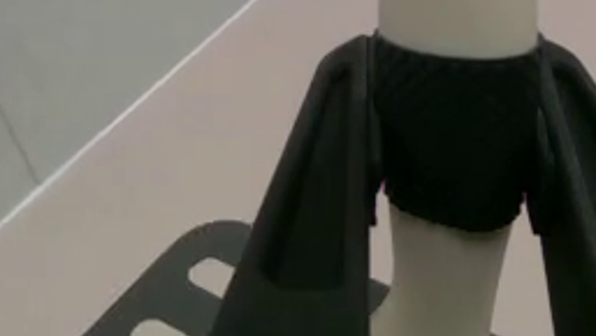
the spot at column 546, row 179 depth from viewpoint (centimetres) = 9.7
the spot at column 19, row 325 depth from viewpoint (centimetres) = 46.3
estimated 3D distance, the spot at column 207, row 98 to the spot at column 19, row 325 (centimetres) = 23.3
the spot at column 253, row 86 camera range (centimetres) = 62.3
